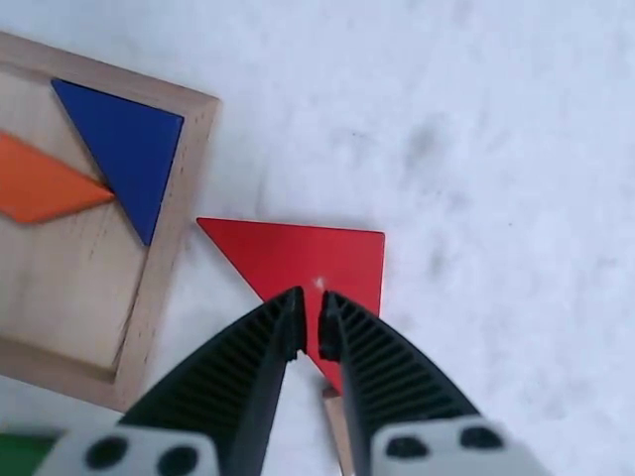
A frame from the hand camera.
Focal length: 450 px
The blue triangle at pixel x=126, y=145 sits 15.5 centimetres from the camera.
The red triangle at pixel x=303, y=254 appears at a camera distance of 16.2 centimetres.
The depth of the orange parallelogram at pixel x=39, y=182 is 15.8 centimetres.
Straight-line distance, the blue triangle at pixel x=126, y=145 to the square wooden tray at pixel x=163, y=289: 5.2 centimetres.
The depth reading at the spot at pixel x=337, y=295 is 12.8 centimetres.
